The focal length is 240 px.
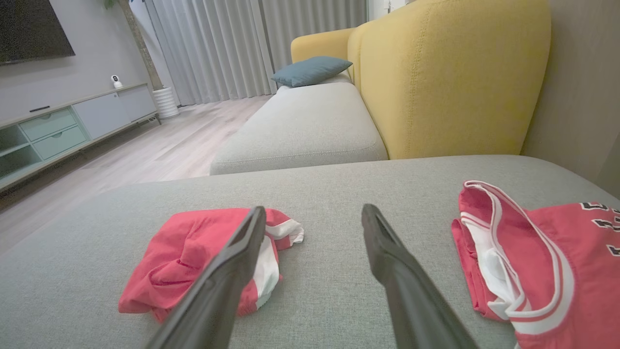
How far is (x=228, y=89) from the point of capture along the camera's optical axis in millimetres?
3764

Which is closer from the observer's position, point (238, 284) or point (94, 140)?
point (238, 284)

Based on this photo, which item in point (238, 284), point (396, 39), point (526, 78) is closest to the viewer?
point (238, 284)

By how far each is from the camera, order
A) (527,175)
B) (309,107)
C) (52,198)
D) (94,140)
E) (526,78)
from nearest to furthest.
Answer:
(527,175), (526,78), (309,107), (52,198), (94,140)

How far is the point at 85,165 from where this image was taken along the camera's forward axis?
202.6cm

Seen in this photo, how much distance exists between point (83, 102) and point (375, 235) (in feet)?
9.564

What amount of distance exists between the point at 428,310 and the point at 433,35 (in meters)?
0.592

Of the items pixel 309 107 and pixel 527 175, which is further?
pixel 309 107

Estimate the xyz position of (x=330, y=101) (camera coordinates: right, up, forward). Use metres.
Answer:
(0.093, 0.427, 1.097)

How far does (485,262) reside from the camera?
0.770ft

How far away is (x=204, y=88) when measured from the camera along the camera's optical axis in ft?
12.396

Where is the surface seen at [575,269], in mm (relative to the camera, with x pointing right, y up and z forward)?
(242, -70, 205)

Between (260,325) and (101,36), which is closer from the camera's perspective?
(260,325)

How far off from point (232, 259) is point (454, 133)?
630 millimetres

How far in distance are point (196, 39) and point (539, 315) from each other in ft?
14.385

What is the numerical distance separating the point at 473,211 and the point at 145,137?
9.964 ft

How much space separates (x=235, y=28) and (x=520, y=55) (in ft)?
12.433

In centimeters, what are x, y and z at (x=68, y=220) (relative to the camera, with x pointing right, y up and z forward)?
(-52.1, -5.8, 49.2)

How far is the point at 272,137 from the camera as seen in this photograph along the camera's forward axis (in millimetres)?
775

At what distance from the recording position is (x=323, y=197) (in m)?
0.399

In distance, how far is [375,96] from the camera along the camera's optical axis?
35.39 inches

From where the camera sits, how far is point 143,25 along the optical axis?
3162 mm

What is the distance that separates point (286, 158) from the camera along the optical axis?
2.303ft
